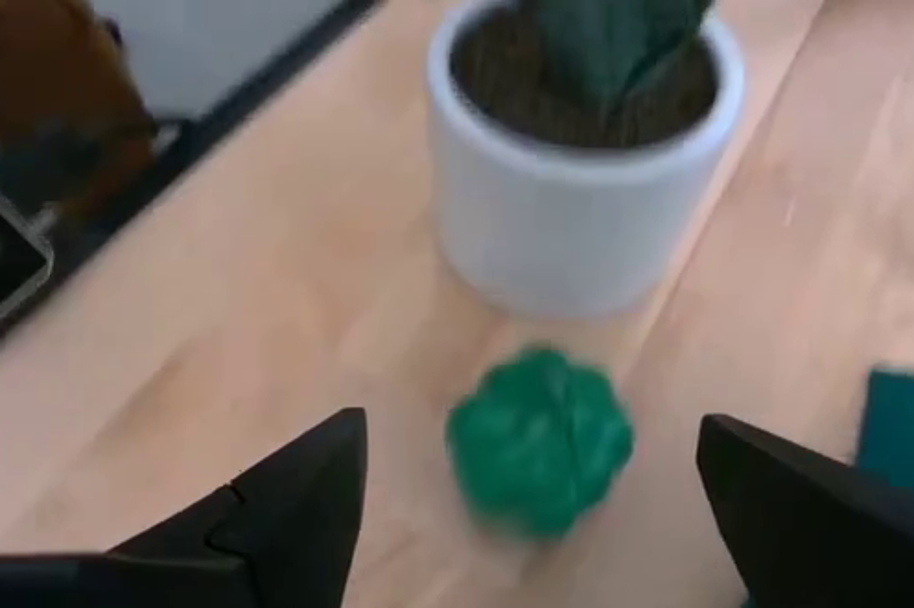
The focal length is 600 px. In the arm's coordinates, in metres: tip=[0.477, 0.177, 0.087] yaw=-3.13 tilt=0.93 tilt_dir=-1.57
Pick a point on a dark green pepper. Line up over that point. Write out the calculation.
Dark green pepper: at (539, 443)
Where the gripper would land: (512, 507)
Error right in the picture ≈ 0.005 m
Error up in the picture ≈ 0.013 m
Picture right, in the arm's axes = (cos(yaw), sin(yaw)) = (cos(-3.13), sin(-3.13)) = (-1.000, -0.012)
Picture up, in the arm's axes = (-sin(yaw), cos(yaw)) = (0.012, -1.000)
Move = error right × picture right + error up × picture up = 0.005 × (-1.000, -0.012) + 0.013 × (0.012, -1.000) = (-0.005, -0.013) m
Goal = tip + move = (0.477, 0.177) + (-0.005, -0.013) = (0.472, 0.164) m
Length of the move = √((-0.005)² + (-0.013)²) = 0.014 m
Lined up before moving (within 0.02 m)? 0.014 < 0.02, so yes
